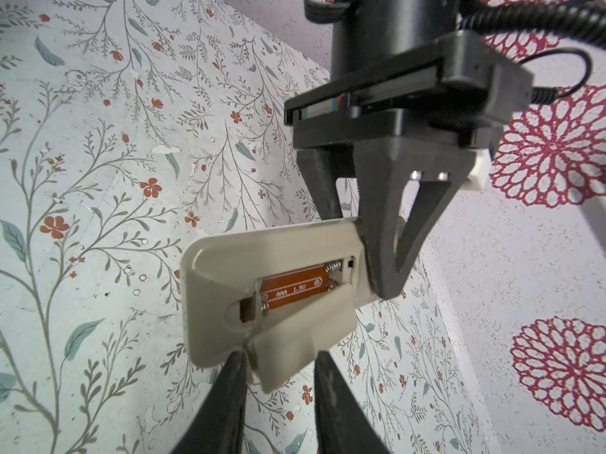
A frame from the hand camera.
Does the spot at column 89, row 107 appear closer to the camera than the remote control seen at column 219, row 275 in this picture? No.
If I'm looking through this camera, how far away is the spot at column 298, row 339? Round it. Approximately 4 inches.
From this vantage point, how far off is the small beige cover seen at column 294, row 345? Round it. Approximately 4 inches.
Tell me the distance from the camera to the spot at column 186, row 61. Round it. Approximately 12 inches.
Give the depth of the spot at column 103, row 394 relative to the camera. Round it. Approximately 6 inches.
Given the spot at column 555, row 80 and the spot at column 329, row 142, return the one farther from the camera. The spot at column 555, row 80.
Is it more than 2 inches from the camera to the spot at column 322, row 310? Yes.
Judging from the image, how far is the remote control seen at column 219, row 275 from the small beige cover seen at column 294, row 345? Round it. Approximately 2 inches.
